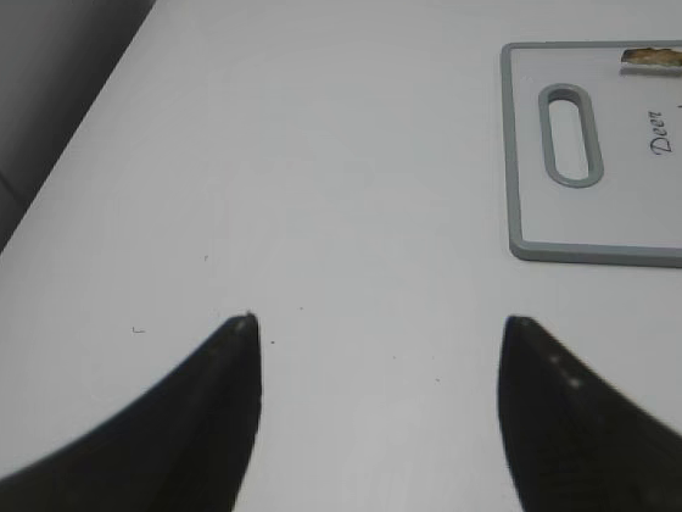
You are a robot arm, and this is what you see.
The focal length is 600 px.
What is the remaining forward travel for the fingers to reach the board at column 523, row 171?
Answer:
about 0.321 metres
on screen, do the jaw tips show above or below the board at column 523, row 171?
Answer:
below
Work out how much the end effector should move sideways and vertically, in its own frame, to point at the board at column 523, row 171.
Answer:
0.111 metres to the right and 0.064 metres down
